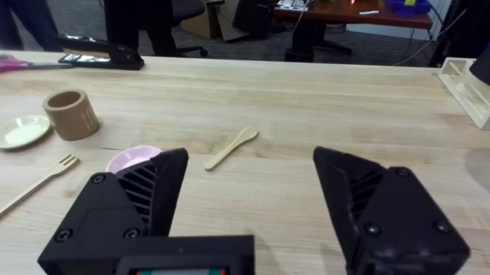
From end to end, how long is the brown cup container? About 8.0 cm
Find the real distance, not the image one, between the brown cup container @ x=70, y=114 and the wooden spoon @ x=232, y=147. About 23.8 cm
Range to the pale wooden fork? About 35.9 cm
